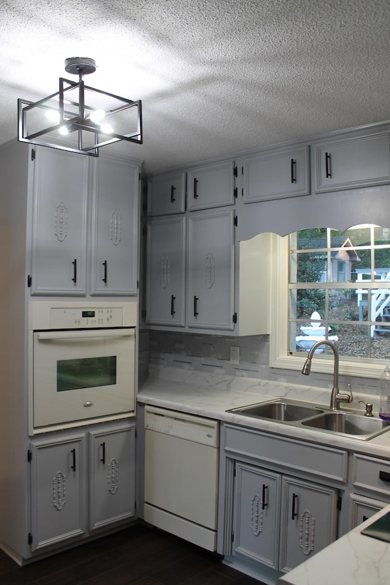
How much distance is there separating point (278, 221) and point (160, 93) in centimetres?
110

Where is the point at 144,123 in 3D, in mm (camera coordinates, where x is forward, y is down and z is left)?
(2796, -917, 273)

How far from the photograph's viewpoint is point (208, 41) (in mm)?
1893

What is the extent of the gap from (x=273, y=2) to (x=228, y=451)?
2.24m

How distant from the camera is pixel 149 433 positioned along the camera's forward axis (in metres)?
3.38

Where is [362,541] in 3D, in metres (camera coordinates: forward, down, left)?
(1.26, 0.61, -0.41)

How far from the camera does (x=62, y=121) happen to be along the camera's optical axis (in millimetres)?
1927

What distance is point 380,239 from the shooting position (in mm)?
3087

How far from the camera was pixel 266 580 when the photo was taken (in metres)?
2.77

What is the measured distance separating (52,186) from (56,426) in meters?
1.43

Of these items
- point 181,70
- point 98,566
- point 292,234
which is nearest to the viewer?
point 181,70

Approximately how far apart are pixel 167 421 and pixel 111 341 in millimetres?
629

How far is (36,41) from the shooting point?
1892 millimetres

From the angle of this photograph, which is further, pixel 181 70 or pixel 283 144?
pixel 283 144

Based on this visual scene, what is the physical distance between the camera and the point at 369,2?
1.63 metres

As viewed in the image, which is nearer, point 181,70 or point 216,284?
point 181,70

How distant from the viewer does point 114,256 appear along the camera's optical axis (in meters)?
3.36

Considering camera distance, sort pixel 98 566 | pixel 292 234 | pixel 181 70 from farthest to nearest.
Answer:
1. pixel 292 234
2. pixel 98 566
3. pixel 181 70

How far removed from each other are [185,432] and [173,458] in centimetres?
21

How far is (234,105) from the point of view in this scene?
2.52m

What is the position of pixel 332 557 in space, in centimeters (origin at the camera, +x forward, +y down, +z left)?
(118, 61, -32)

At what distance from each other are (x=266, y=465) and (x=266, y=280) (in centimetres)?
128

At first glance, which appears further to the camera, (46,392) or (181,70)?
(46,392)
